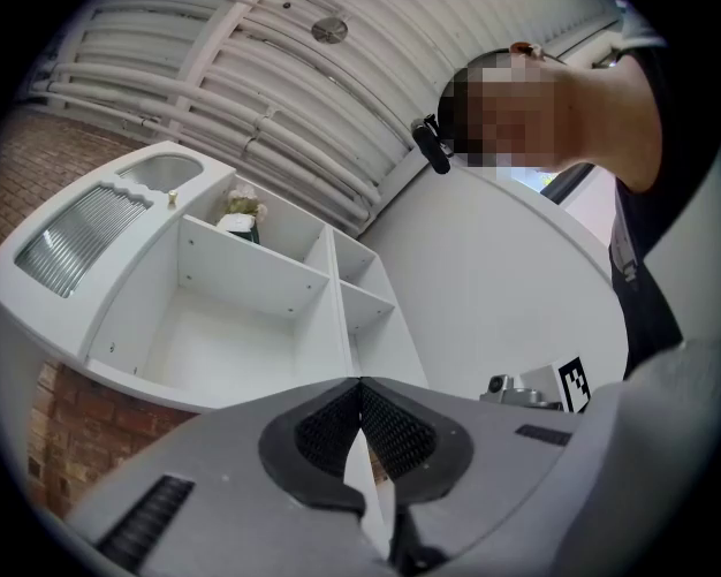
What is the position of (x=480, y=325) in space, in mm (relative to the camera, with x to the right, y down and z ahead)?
(533, 165, 676)

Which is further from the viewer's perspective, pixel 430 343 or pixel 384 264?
pixel 384 264

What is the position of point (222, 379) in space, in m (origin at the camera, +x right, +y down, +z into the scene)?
(-0.346, 0.231, 0.342)

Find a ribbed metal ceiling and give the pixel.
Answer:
(279, 75)

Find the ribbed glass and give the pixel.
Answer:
(70, 241)

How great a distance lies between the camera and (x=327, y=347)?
0.396 m

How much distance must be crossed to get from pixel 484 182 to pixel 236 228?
129.6cm

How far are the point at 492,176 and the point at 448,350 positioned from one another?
1066 millimetres

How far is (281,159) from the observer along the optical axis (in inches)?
36.20

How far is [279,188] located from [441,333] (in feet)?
4.633

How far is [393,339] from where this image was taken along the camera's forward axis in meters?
0.624

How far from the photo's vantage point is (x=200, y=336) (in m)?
0.358

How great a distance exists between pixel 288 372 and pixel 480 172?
1.495 metres

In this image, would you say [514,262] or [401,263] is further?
[401,263]

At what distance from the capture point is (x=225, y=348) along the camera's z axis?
0.390 meters

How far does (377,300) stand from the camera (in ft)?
1.992

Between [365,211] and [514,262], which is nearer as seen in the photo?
[514,262]

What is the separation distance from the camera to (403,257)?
1177mm

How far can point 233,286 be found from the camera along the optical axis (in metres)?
0.426
